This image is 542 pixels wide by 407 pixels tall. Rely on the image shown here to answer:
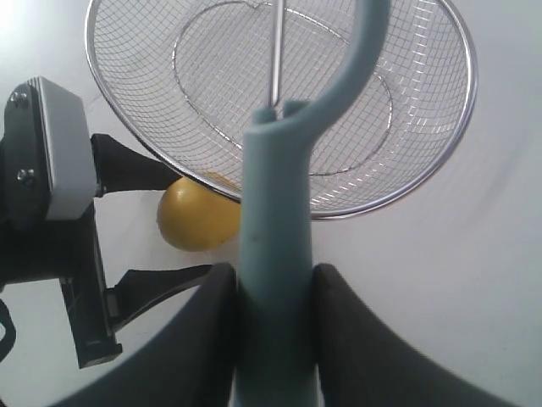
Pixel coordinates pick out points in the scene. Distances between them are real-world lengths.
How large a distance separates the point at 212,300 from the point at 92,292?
0.152 meters

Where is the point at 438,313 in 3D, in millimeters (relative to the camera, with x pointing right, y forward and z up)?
(114, 286, -87)

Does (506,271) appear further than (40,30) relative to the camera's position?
No

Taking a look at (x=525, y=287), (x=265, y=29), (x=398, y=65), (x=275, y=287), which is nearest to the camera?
(x=275, y=287)

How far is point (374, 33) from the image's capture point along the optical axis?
0.115 m

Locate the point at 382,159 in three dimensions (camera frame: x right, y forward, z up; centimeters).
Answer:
(8.5, 31.8, 1.9)

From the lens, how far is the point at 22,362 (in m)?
0.347

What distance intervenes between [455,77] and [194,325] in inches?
9.82

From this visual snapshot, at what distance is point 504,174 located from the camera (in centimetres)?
30.0

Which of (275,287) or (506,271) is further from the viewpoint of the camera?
(506,271)

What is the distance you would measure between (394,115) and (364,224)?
0.088 meters

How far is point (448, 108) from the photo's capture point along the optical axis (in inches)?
10.72

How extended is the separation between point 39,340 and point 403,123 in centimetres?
34.4

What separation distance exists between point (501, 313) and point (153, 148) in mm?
258

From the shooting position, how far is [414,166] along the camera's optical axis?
0.874 feet

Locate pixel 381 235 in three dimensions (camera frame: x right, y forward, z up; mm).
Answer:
(82, 309, -37)

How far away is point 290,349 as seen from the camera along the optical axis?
10.1 centimetres

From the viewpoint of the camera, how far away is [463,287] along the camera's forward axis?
0.941 feet

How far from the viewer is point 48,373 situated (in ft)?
1.113

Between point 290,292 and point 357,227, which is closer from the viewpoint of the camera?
point 290,292

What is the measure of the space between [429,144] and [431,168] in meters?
0.033

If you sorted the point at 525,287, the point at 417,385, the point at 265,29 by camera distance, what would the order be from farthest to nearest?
the point at 265,29, the point at 525,287, the point at 417,385

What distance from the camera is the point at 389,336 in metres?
0.080
